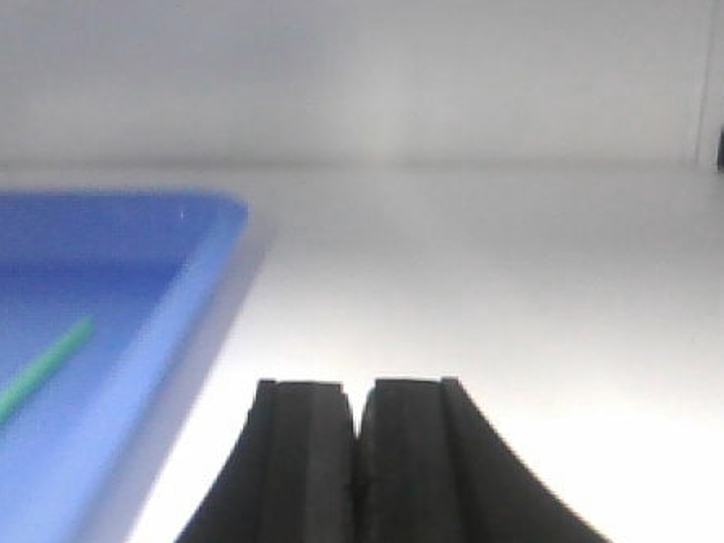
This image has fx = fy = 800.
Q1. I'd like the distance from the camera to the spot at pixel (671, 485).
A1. 24.1 cm

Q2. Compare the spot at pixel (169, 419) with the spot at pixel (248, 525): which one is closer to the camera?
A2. The spot at pixel (248, 525)

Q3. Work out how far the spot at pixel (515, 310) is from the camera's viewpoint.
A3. 34.1 cm

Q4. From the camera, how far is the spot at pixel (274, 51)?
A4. 49.6 cm

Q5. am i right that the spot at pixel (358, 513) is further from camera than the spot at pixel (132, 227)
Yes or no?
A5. No

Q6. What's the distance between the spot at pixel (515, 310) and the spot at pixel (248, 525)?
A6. 26.9 cm

